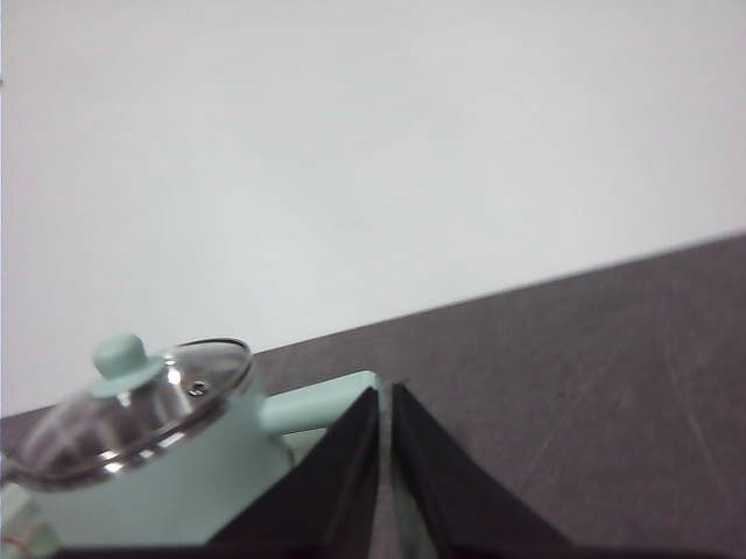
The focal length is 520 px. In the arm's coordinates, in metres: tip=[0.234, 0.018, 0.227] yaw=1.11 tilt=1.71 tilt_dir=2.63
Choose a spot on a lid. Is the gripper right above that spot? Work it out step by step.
Lid: pixel (152, 402)
Going straight down, the gripper lands: below the picture
Error right in the picture ≈ -0.168 m
Error up in the picture ≈ 0.193 m
Picture right, in the arm's axes = (cos(yaw), sin(yaw)) = (cos(1.11), sin(1.11)) = (0.445, 0.896)
Picture up, in the arm's axes = (-sin(yaw), cos(yaw)) = (-0.896, 0.445)
Move = error right · picture right + error up · picture up = -0.168 · (0.445, 0.896) + 0.193 · (-0.896, 0.445) = (-0.248, -0.065) m
New position = tip + move = (0.234, 0.018) + (-0.248, -0.065) = (-0.014, -0.047) m
Length of the move = √((-0.248)² + (-0.065)²) = 0.256 m
Lined up (within 0.02 m)? 0.256 ≥ 0.02, so no
